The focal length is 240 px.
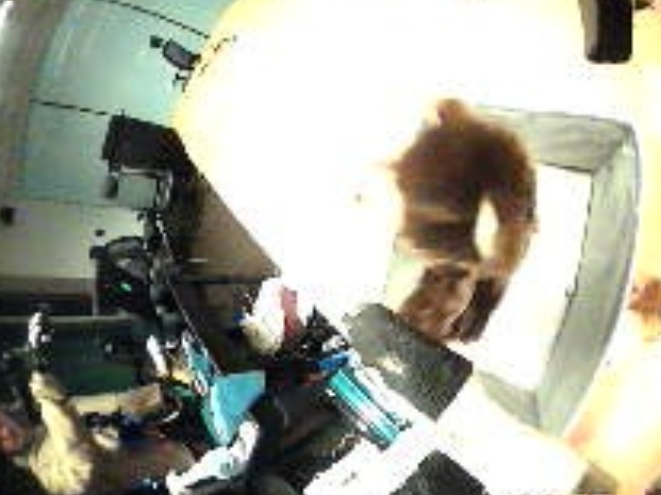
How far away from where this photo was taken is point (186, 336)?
0.647 metres

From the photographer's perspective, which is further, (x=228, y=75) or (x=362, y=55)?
(x=228, y=75)

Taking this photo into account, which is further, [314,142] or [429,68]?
[314,142]

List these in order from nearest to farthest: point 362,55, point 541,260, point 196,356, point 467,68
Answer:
1. point 541,260
2. point 467,68
3. point 362,55
4. point 196,356

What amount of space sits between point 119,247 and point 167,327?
2.874m

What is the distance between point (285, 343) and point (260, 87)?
3.808 feet

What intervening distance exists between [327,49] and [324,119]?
247mm

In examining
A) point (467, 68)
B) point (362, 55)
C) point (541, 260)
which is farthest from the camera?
point (362, 55)

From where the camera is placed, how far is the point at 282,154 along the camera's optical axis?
0.633 meters

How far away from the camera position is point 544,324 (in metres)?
0.250

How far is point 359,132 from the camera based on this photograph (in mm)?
476

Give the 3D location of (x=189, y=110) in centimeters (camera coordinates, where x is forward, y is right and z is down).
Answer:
(135.3, -95.6, -94.3)

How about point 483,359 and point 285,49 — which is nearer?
point 483,359

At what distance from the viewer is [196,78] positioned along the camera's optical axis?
4.620 ft

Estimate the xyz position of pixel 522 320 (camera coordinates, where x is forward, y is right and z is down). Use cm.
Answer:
(27.1, 26.9, 10.2)

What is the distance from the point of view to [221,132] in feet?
3.023

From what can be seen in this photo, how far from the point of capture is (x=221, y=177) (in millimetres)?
871

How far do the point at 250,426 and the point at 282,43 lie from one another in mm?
1224

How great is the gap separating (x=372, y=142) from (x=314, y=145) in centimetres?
16.3

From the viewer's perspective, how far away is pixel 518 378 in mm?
262

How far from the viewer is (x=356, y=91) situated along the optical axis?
19.18 inches

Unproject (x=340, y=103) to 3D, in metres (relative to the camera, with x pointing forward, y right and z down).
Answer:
(0.515, 0.023, -0.339)

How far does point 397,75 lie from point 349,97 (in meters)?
0.122
